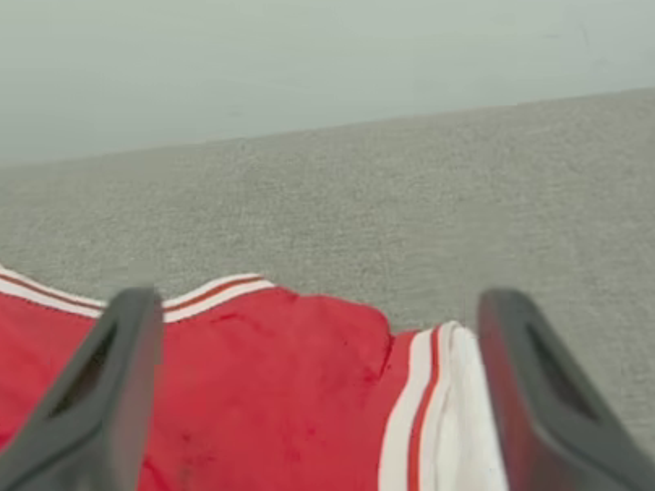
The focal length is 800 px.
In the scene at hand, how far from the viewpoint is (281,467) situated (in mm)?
236

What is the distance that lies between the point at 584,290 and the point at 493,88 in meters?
0.355

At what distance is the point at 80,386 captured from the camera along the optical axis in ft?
0.288

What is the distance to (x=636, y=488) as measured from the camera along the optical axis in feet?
0.250

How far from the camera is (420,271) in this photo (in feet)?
1.044

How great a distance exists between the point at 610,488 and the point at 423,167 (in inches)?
12.69

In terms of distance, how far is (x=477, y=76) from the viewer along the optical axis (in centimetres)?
61.7

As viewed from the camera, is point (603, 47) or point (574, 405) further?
point (603, 47)

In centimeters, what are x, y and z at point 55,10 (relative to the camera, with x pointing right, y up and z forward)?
(-20.7, 17.9, 59.7)

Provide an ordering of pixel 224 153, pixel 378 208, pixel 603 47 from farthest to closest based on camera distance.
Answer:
pixel 603 47 > pixel 224 153 > pixel 378 208

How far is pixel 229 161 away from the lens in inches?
17.23

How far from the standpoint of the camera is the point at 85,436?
7.9cm

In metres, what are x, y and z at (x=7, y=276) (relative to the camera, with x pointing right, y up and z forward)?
(-0.143, -0.013, 0.348)

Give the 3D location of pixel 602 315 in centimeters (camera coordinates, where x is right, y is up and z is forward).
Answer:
(9.8, -2.5, 28.4)

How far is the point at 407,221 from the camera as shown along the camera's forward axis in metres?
0.349

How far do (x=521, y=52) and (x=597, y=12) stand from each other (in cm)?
6.0

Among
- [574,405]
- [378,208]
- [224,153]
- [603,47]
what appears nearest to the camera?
[574,405]

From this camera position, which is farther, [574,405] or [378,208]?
[378,208]

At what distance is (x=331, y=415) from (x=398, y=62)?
0.417m

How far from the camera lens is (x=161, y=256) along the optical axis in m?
0.353

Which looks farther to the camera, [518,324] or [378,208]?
[378,208]

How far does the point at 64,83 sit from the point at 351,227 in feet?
1.229

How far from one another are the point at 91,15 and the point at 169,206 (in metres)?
0.274
